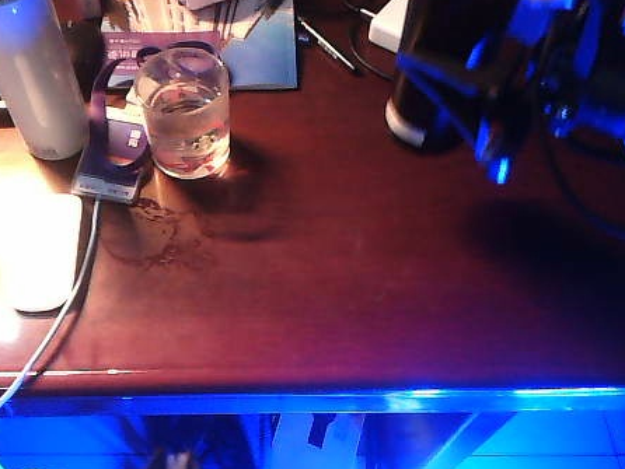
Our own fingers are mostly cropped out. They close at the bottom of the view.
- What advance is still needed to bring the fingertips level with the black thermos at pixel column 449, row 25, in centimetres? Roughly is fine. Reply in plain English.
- To be level with the black thermos at pixel column 449, row 25, the gripper must still advance 34 centimetres.
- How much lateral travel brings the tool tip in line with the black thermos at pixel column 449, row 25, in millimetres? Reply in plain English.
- With respect to the gripper tips, the lateral displacement of the black thermos at pixel column 449, row 25 is 139 millimetres to the right.
